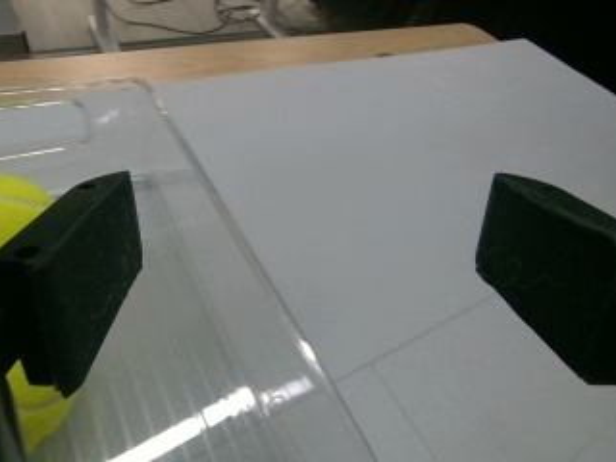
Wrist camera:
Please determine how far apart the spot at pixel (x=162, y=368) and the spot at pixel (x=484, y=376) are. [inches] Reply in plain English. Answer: About 7.1 inches, straight-line.
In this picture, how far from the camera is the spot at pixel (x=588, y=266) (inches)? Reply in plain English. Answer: About 2.9 inches.
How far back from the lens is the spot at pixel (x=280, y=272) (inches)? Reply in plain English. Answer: About 10.2 inches from the camera.
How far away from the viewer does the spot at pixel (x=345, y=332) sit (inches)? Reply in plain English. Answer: The camera is 9.6 inches from the spot at pixel (x=345, y=332).
